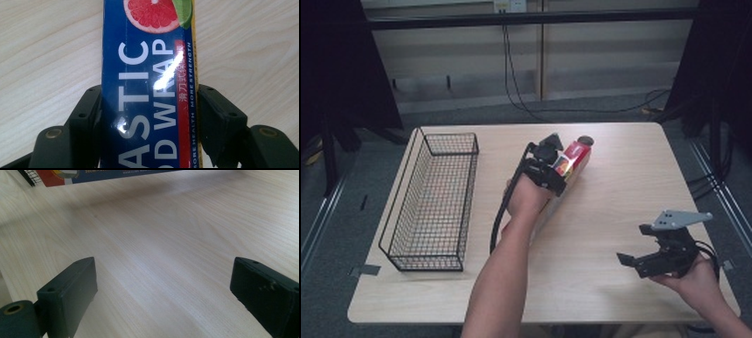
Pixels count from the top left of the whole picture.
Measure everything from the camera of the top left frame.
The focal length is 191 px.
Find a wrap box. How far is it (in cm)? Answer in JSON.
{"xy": [149, 91], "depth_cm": 9.0}
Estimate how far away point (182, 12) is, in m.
0.10
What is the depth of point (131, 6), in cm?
9.9
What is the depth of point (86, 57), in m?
0.18
